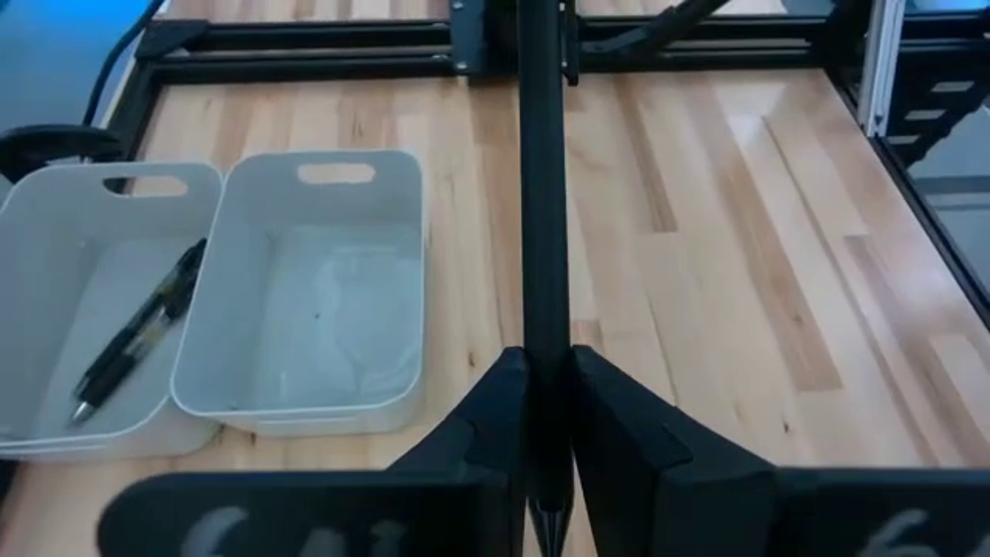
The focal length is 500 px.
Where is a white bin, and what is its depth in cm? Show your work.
Pixel: (300, 365)
Endpoints: (197, 290), (423, 294)
Span in pixels = √((423 − 197)² + (294 − 290)²) = 226 px
Actual span ≈ 15.5 cm
Distance from the camera = focal length × actual span ÷ span in pixels = 500 × 15.5 ÷ 226 = 34.3 cm
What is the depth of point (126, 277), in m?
0.390
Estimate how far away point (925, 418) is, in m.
0.365
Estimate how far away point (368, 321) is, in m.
0.386
